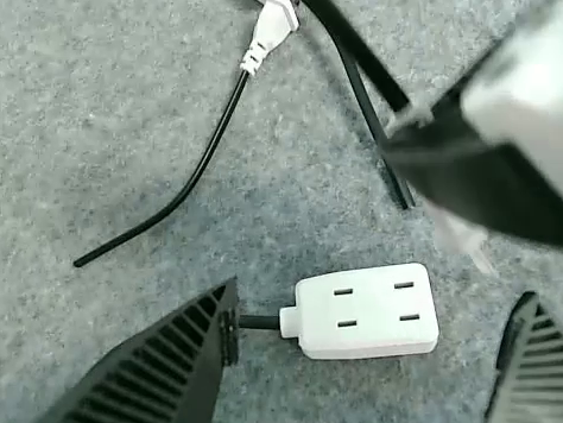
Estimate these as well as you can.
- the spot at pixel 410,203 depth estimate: 22cm
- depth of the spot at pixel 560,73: 7cm
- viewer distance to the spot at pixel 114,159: 27cm
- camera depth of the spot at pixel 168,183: 26cm
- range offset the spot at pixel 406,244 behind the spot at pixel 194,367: 12cm
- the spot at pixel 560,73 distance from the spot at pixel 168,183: 21cm
